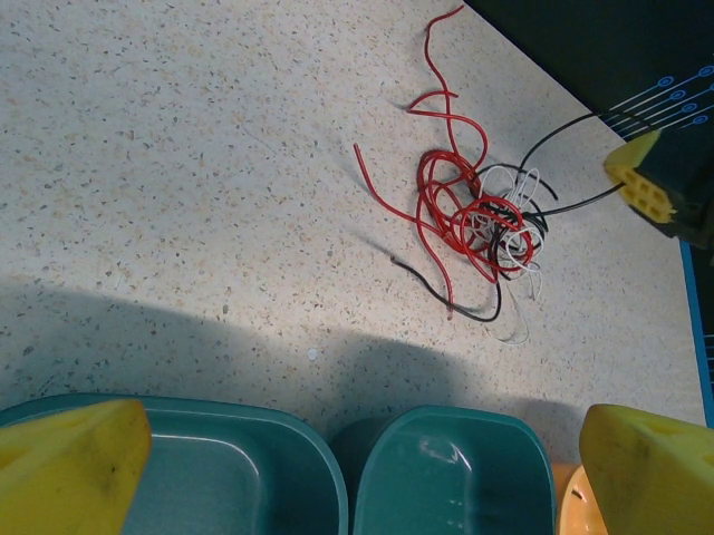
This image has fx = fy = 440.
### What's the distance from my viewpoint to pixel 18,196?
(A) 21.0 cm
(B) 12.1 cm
(A) 21.0 cm

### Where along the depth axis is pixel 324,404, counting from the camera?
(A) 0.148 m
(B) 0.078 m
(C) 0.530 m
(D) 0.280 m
(D) 0.280 m

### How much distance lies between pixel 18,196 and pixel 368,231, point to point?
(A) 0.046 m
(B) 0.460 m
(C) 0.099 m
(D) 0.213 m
(D) 0.213 m

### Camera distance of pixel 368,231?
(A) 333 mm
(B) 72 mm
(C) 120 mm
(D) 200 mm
(A) 333 mm

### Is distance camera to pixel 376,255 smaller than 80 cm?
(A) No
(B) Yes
(B) Yes

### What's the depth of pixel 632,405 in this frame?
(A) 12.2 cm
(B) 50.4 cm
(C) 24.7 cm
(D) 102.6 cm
(B) 50.4 cm

